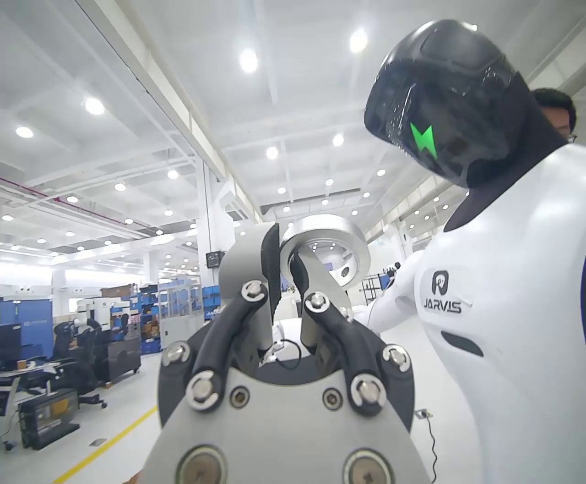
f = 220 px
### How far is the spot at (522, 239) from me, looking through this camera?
194mm

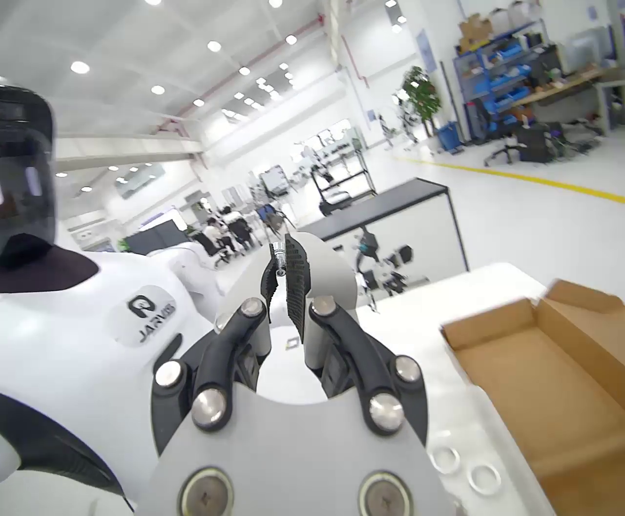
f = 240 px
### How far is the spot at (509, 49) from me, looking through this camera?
3507mm

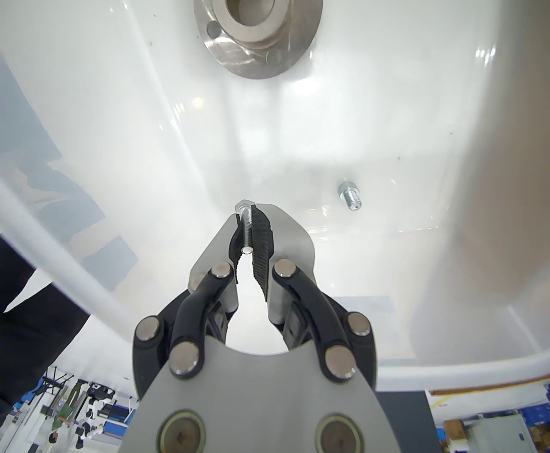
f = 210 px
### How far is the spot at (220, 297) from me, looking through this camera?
81mm

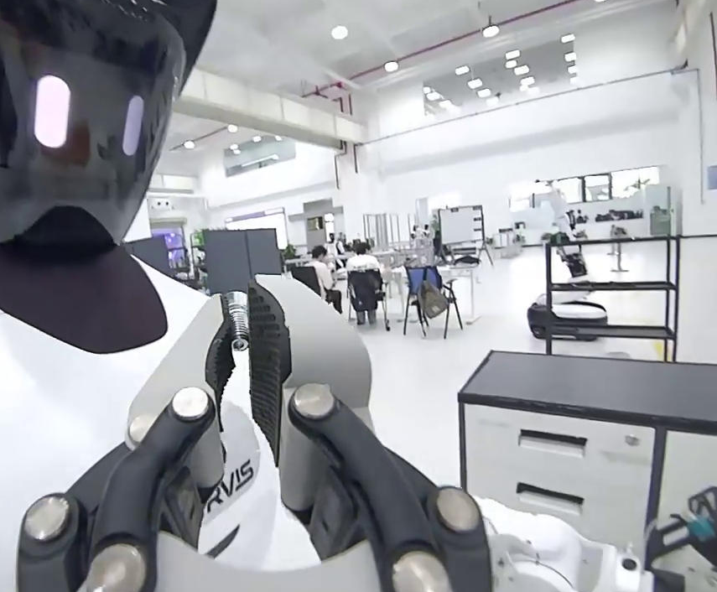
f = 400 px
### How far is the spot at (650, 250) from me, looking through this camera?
5979mm

